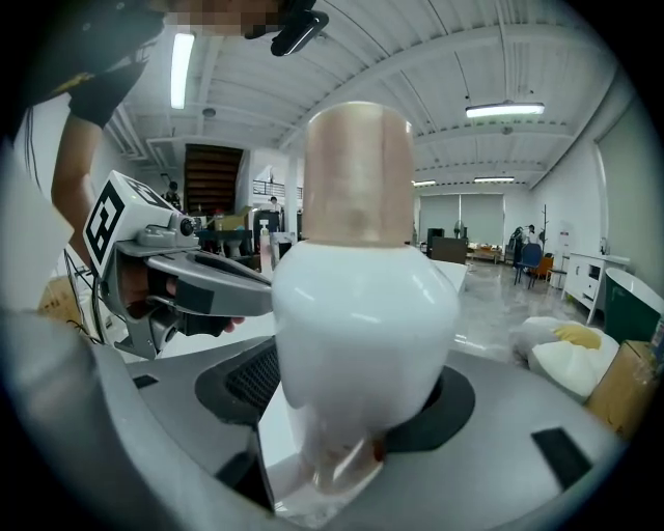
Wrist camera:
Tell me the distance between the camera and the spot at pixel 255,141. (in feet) 8.2 feet
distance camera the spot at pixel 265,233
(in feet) 2.2 feet
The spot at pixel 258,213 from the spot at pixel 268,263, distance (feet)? 9.8 feet
